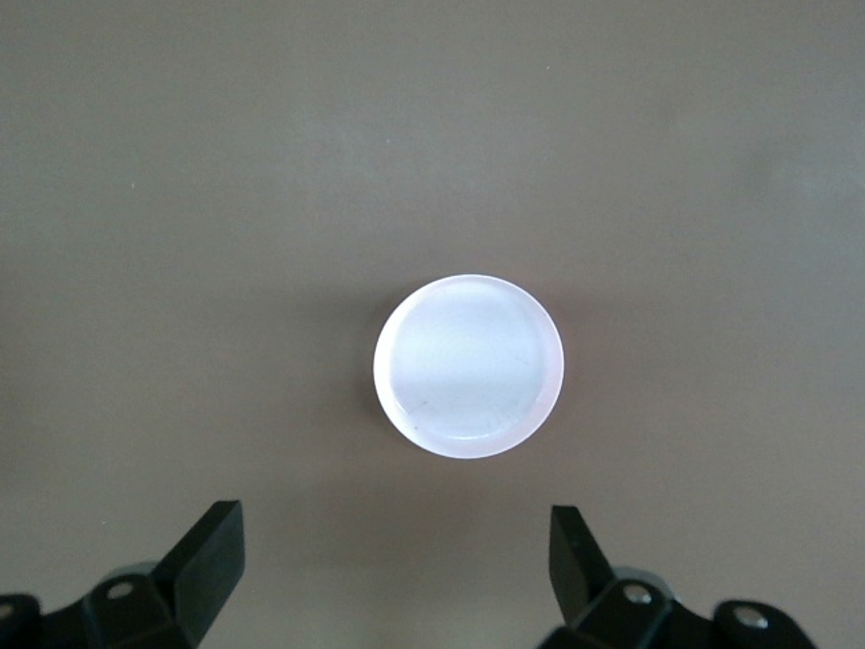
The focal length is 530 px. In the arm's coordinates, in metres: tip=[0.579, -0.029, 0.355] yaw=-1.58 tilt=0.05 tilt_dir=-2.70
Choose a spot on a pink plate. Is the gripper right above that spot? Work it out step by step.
Pink plate: at (466, 365)
Where the gripper would land: (412, 329)
Offset right in the image ≈ 0.053 m
Offset up in the image ≈ -0.039 m
Image right, in the arm's axes = (cos(yaw), sin(yaw)) = (cos(-1.58), sin(-1.58)) = (-0.009, -1.000)
Image up, in the arm's axes = (-sin(yaw), cos(yaw)) = (1.000, -0.009)
Move = offset right × image right + offset up × image up = 0.053 × (-0.009, -1.000) + (-0.039) × (1.000, -0.009) = (-0.039, -0.053) m
Target = tip + move = (0.579, -0.029) + (-0.039, -0.053) = (0.540, -0.082) m
Length of the move = √((-0.039)² + (-0.053)²) = 0.066 m
Lined up (within 0.02 m)? 0.066 ≥ 0.02, so no
